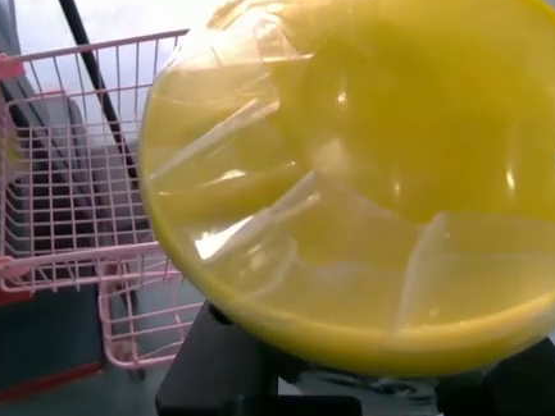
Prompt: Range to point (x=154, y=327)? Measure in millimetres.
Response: 1112 mm.

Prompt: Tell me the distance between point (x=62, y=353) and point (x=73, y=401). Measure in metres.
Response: 0.151 m.

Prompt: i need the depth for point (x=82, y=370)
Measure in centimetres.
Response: 96.0 cm.

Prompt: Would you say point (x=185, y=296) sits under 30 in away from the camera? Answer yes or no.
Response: No.

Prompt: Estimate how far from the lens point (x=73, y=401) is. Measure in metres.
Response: 1.035 m.

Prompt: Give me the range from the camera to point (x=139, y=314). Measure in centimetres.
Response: 112.3 cm.

